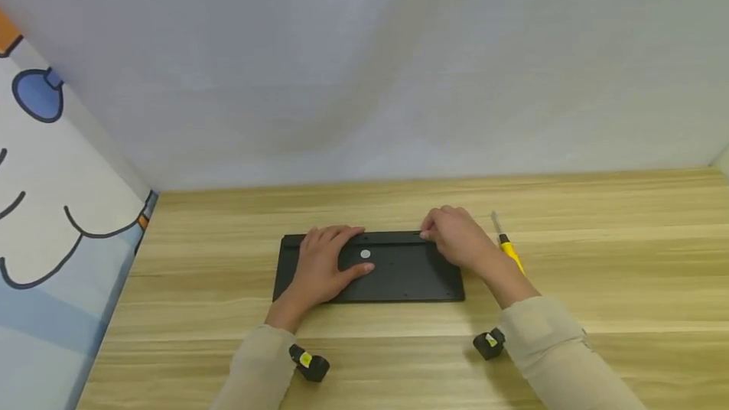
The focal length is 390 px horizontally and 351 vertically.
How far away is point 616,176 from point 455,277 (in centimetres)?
35.8

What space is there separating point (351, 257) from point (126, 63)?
1.483 ft

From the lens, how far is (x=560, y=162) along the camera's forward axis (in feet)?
2.19

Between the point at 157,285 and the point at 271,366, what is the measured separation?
298 mm

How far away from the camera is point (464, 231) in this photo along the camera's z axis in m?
0.53

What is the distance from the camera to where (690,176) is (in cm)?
66.8

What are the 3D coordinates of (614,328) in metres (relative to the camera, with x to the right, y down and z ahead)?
(0.337, 0.184, 0.541)

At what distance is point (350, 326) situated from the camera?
568 mm

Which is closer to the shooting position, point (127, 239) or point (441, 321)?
point (441, 321)

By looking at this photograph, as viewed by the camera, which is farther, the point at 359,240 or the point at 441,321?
the point at 359,240

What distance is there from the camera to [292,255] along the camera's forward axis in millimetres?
632

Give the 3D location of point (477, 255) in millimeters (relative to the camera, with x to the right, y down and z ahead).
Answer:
(146, 72, 511)

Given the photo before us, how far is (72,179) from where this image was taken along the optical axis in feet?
1.81

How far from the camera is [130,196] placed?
660 mm

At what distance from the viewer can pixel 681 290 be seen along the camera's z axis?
56.7 cm

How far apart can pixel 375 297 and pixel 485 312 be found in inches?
6.23

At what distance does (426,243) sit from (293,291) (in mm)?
227

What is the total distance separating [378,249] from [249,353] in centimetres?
26.0

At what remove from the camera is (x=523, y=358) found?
43.5 centimetres

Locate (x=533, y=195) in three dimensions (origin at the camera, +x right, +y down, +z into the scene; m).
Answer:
(0.287, -0.019, 0.667)
